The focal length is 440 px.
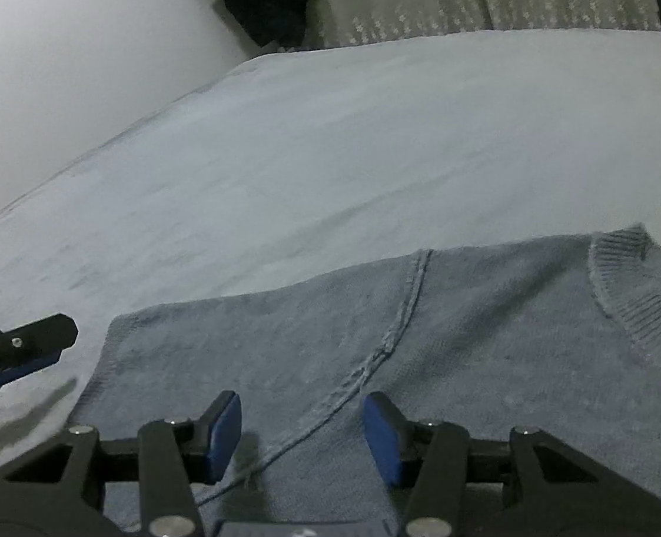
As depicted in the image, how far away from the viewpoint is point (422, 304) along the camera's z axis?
203mm

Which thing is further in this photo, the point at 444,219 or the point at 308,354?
the point at 444,219

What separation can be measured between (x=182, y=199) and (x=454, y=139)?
0.274m

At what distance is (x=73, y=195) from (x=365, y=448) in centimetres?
69.9

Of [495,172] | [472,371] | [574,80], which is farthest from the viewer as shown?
[574,80]

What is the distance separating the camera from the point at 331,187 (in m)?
0.350

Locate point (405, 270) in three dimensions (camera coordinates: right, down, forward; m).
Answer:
(0.039, 0.001, 0.228)

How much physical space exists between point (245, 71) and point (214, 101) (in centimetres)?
44.3

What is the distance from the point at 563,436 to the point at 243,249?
9.23 inches

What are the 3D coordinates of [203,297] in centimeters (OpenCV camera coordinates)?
(-7.8, 1.7, 26.5)

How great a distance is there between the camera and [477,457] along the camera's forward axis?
0.274 feet

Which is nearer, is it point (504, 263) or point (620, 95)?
point (504, 263)

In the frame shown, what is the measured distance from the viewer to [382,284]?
0.736 ft

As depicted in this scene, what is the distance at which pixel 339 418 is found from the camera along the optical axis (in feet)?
0.534

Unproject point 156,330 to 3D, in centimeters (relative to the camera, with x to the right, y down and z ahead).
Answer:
(-10.2, 3.6, 24.4)

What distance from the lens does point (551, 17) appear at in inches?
60.60

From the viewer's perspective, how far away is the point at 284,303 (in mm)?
235

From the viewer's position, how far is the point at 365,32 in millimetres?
2001

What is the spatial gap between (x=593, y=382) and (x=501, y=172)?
0.646ft

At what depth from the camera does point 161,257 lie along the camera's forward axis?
33.1cm

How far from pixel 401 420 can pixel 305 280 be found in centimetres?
15.1

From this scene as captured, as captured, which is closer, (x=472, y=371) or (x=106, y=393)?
(x=472, y=371)

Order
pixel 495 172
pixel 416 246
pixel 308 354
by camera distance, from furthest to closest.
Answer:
1. pixel 495 172
2. pixel 416 246
3. pixel 308 354
